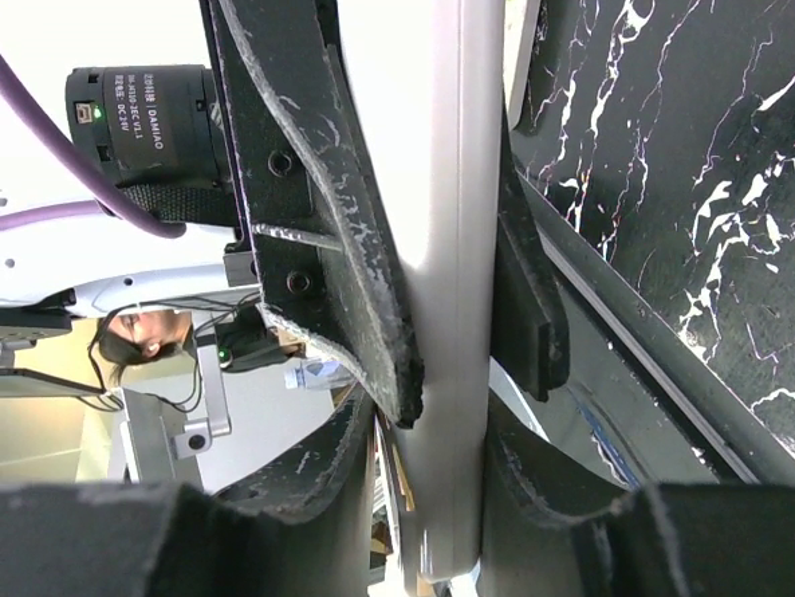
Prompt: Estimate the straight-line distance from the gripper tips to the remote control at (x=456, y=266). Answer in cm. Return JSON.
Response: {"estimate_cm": 7}

